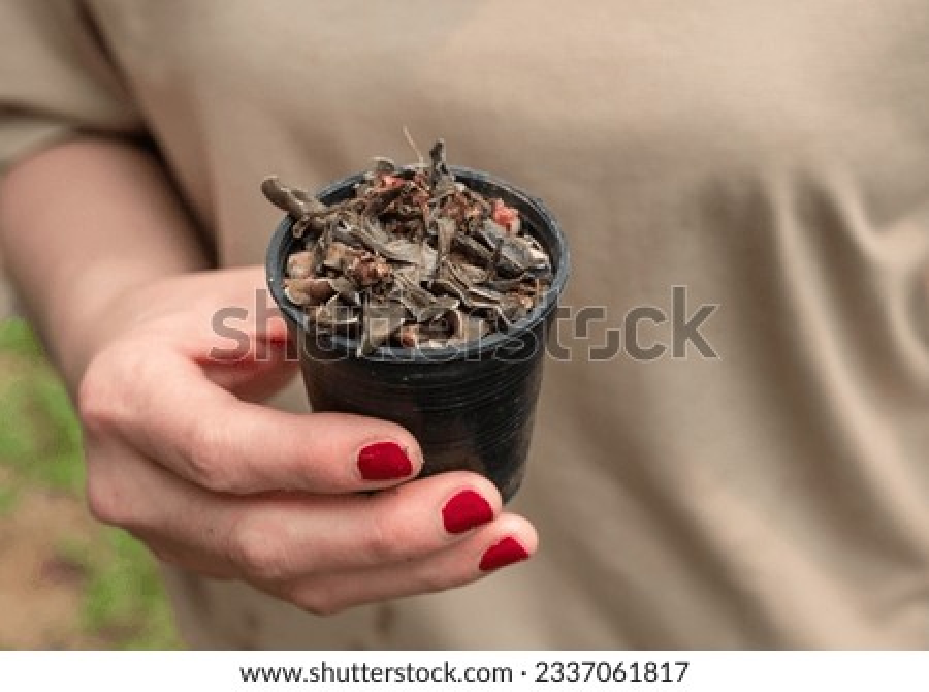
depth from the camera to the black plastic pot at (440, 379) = 37.8 cm
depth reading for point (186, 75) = 44.5 cm
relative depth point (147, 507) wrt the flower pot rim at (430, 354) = 7.1 cm
